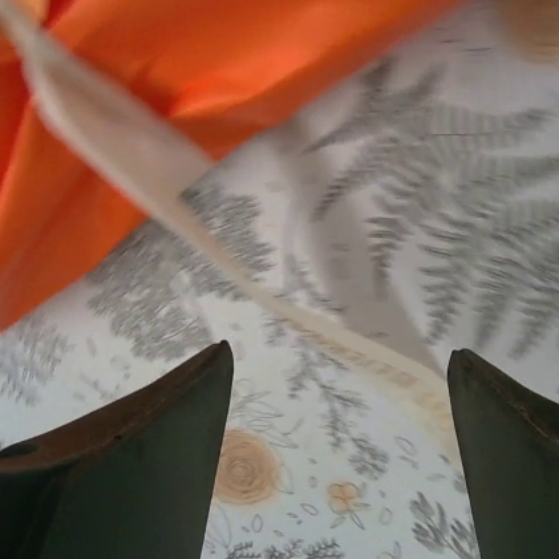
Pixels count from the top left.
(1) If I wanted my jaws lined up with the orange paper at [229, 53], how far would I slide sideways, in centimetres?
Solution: Left: 3.5 cm
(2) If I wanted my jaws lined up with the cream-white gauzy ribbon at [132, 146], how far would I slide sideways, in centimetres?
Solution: Left: 7.0 cm
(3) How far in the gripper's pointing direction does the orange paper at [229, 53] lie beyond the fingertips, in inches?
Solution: About 3.1 in
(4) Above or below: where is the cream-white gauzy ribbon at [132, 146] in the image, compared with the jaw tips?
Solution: Above
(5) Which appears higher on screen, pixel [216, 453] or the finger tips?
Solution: The finger tips
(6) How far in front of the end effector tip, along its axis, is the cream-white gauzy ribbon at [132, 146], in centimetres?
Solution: About 6.6 cm
